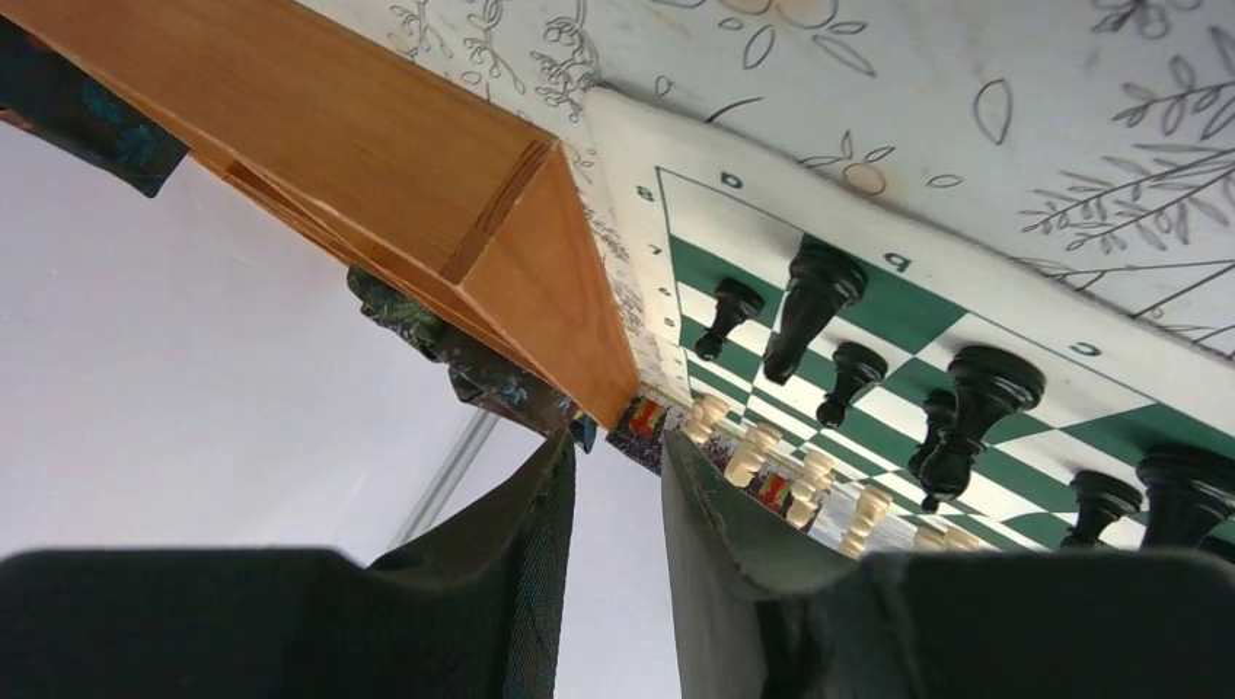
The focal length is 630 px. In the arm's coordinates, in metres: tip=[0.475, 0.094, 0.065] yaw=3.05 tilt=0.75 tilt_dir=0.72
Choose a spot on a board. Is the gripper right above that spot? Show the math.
Board: at (723, 207)
Spot straight below the gripper: (743, 239)
Gap right in the picture ≈ -0.008 m
Gap up in the picture ≈ 0.010 m
Picture right, in the arm's axes = (cos(yaw), sin(yaw)) = (cos(3.05), sin(3.05)) = (-0.996, 0.091)
Picture up, in the arm's axes = (-sin(yaw), cos(yaw)) = (-0.091, -0.996)
Move = gap right * picture right + gap up * picture up = -0.008 * (-0.996, 0.091) + 0.010 * (-0.091, -0.996) = (0.007, -0.011) m
Goal = tip + move = (0.475, 0.094) + (0.007, -0.011) = (0.482, 0.083) m
Distance to move = sqrt(0.007^2 + (-0.011)^2) = 0.013 m
Lined up (within 0.02 m)? 0.013 < 0.02, so yes
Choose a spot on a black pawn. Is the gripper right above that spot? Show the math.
Black pawn: at (739, 302)
Spot straight below the gripper: (743, 239)
Gap right in the picture ≈ 0.007 m
Gap up in the picture ≈ -0.031 m
Picture right, in the arm's axes = (cos(yaw), sin(yaw)) = (cos(3.05), sin(3.05)) = (-0.996, 0.091)
Picture up, in the arm's axes = (-sin(yaw), cos(yaw)) = (-0.091, -0.996)
Move = gap right * picture right + gap up * picture up = 0.007 * (-0.996, 0.091) + (-0.031) * (-0.091, -0.996) = (-0.004, 0.032) m
Goal = tip + move = (0.475, 0.094) + (-0.004, 0.032) = (0.471, 0.126) m
Distance to move = sqrt((-0.004)^2 + 0.032^2) = 0.032 m
Lined up (within 0.02 m)? 0.032 >= 0.02, so no
